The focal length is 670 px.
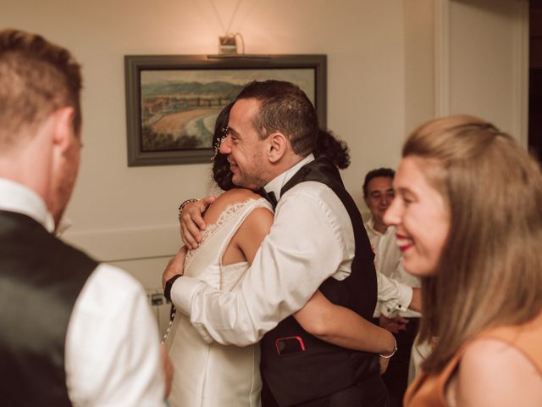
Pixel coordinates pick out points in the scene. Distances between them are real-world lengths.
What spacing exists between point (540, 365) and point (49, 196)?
0.88 meters

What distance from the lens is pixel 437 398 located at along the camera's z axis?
1232 millimetres

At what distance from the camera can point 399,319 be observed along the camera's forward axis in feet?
12.0

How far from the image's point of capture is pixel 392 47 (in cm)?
477

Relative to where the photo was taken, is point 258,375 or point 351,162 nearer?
point 258,375

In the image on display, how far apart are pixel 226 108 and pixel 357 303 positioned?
79 centimetres

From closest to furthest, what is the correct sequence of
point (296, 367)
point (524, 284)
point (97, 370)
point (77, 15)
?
point (97, 370), point (524, 284), point (296, 367), point (77, 15)

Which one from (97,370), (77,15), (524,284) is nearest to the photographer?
(97,370)

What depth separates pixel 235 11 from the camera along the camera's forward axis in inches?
170

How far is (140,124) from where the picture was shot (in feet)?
13.7

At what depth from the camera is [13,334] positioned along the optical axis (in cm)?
103

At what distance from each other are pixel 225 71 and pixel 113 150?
877mm

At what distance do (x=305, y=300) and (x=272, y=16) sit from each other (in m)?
2.94

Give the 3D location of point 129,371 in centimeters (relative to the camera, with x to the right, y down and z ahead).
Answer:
(-22, 27, 106)

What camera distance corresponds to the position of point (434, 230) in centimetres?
128

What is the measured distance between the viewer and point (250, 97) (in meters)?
2.09

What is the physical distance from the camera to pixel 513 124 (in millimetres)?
4480

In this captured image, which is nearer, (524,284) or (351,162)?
(524,284)

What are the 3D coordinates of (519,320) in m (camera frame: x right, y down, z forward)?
(0.44, 0.21, 1.20)

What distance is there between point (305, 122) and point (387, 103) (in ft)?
9.28

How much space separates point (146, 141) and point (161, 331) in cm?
126

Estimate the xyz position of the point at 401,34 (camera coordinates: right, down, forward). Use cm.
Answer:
(94, -121, 479)

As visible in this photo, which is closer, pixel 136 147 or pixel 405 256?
pixel 405 256
